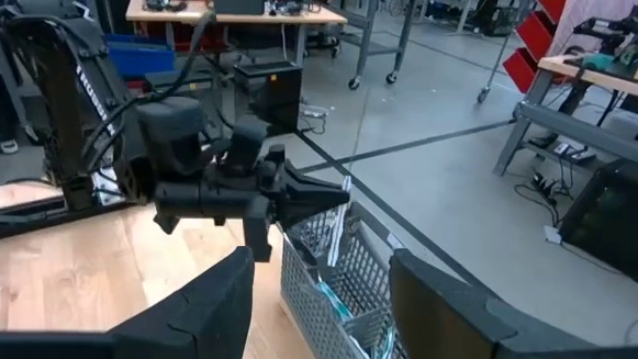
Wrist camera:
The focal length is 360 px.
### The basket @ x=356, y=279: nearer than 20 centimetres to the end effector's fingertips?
nope

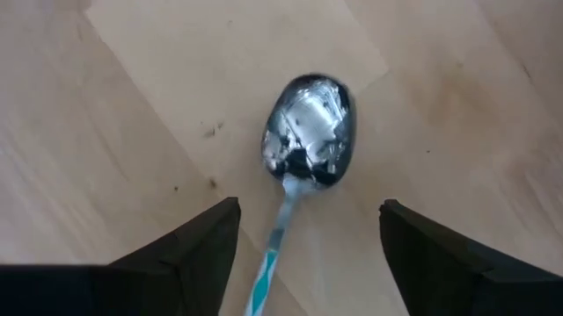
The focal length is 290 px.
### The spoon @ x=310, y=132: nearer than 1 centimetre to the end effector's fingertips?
nope

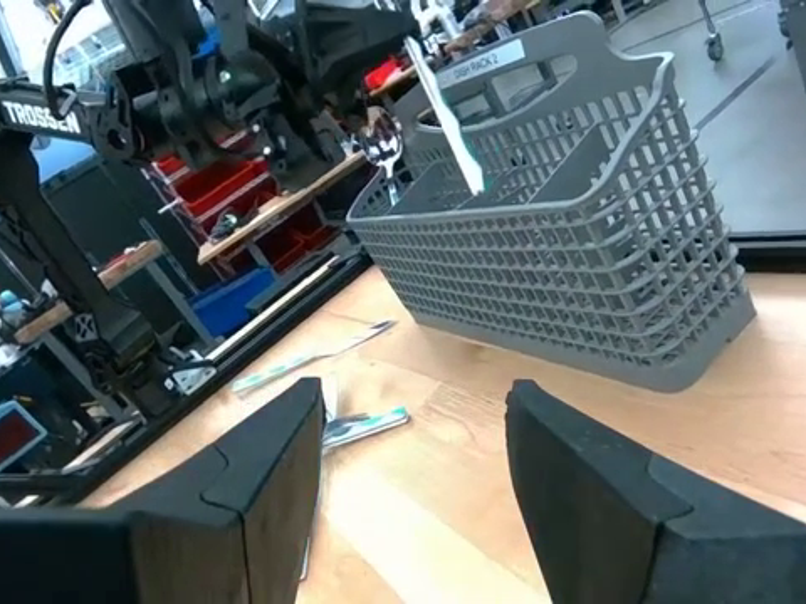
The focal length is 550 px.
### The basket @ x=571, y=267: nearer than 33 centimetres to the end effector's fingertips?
yep

